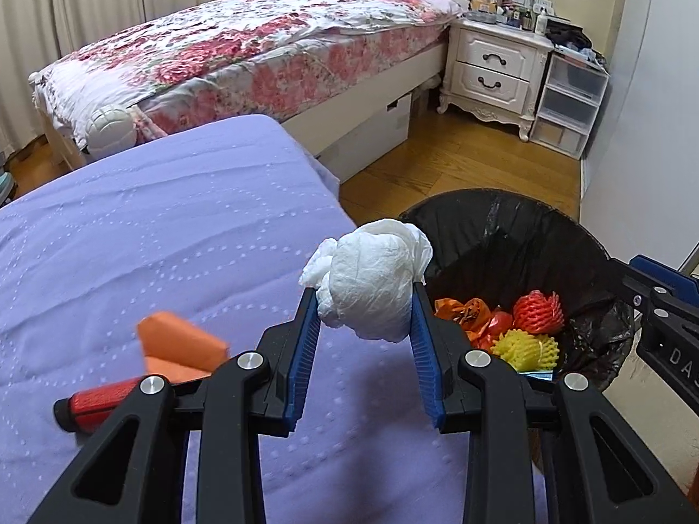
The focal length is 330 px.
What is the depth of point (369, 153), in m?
1.321
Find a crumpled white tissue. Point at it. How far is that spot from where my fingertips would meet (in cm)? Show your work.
Where the fingertips would meet: pixel (362, 301), depth ≈ 13.1 cm
Crumpled white tissue: pixel (375, 268), depth ≈ 10.2 cm
Forward = object depth - fingertip depth = 10.2 - 13.1 = -2.9 cm
Right of the fingertips ≈ 0.4 cm
Down from the fingertips ≈ -1.8 cm
Total distance = √(forward² + right² + down²) = √((-2.9)² + 0.4² + (-1.8)²) = 3.4 cm
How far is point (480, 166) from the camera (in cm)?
140.5
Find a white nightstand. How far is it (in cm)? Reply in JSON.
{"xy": [494, 68], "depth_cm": 146.3}
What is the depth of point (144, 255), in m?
0.195
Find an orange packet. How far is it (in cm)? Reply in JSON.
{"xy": [185, 342], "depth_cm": 13.7}
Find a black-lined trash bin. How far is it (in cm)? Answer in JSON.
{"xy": [494, 206], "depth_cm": 37.0}
